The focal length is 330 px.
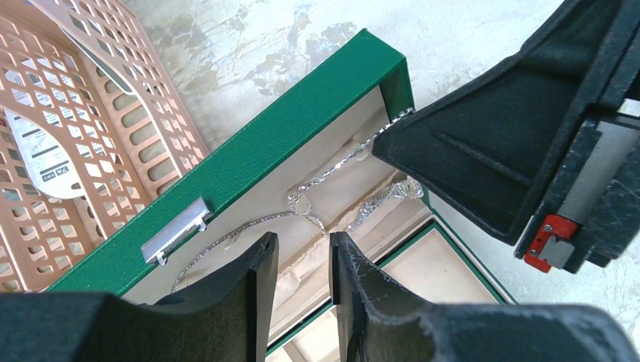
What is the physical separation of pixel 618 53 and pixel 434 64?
278mm

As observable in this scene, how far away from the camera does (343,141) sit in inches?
6.40

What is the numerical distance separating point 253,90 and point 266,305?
0.290m

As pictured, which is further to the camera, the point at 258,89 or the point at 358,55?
the point at 258,89

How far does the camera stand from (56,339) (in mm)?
30

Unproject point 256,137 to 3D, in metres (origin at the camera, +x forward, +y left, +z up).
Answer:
(0.145, 0.030, 0.021)

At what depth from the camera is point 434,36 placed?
34.3 cm

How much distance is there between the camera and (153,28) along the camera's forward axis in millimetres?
376

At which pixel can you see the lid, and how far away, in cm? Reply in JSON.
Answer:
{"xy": [249, 154], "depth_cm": 14.4}

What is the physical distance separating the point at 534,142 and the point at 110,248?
7.33 inches

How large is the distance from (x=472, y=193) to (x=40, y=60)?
0.400m

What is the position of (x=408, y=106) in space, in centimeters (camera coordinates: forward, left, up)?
(15.2, -3.9, 3.6)

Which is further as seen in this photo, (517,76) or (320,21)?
(320,21)

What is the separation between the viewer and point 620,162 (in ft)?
0.267

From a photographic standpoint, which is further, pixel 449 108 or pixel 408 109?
pixel 408 109

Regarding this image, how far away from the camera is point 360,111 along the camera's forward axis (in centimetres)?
15.6

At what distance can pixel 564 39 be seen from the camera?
0.304 ft

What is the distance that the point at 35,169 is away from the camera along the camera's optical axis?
32.7 centimetres

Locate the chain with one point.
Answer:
[340, 164]
